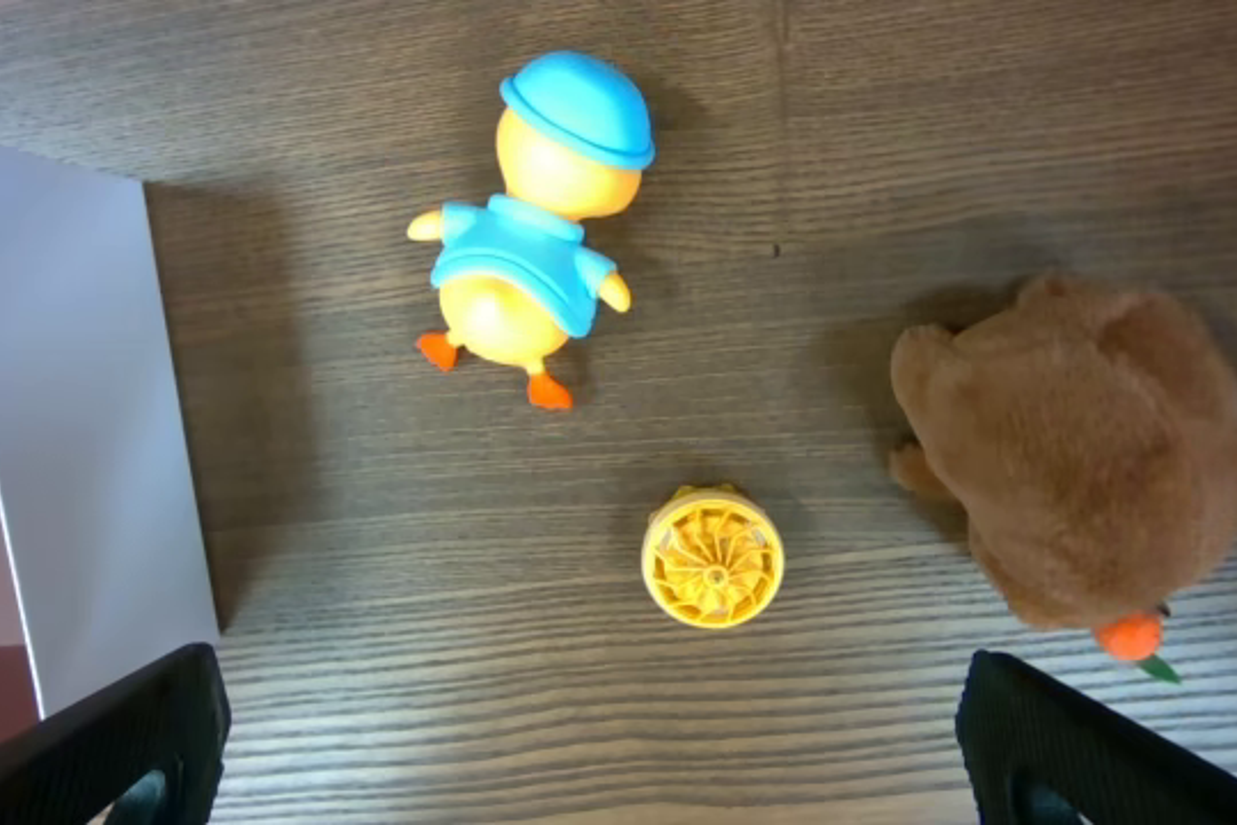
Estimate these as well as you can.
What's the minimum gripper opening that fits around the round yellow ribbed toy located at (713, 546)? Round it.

5 centimeters

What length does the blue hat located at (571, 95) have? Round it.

5 centimeters

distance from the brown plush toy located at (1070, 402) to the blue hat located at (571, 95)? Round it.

17 centimeters

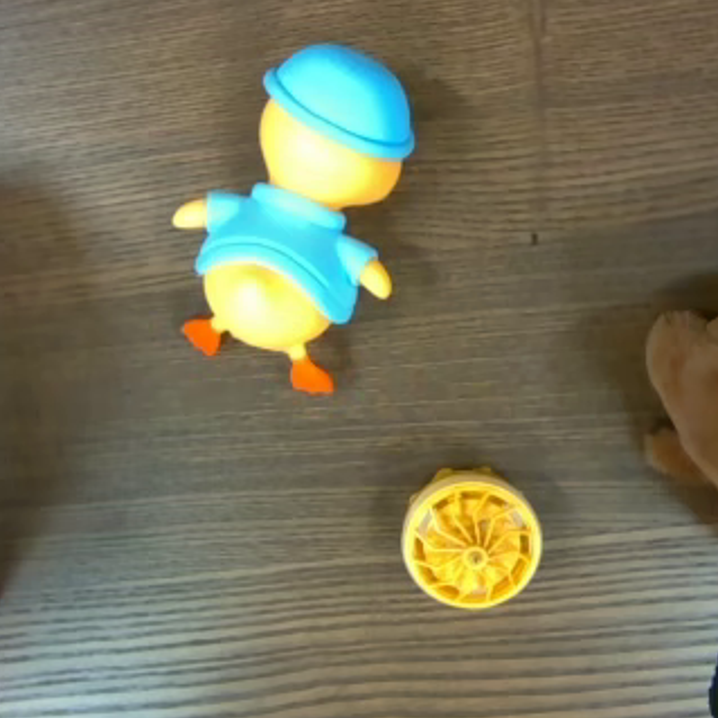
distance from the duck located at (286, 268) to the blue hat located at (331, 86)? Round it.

6 centimeters

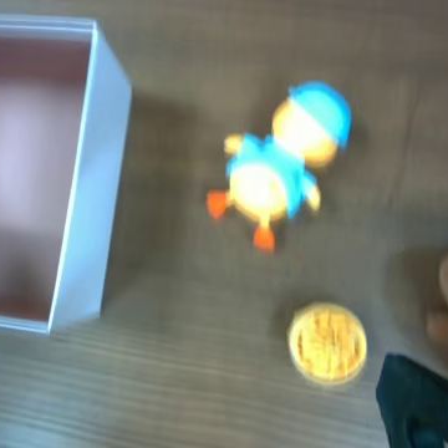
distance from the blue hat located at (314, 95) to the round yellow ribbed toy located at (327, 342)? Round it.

17 centimeters

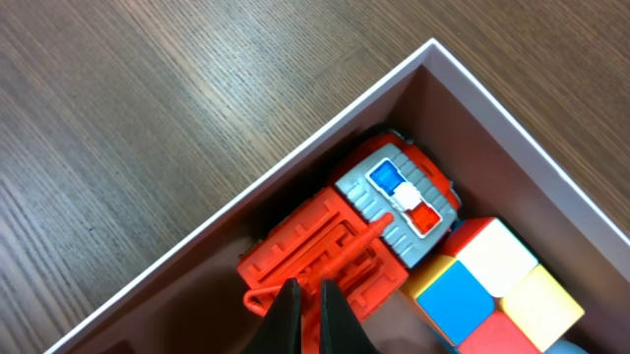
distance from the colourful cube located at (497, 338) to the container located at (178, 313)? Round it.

16 centimeters

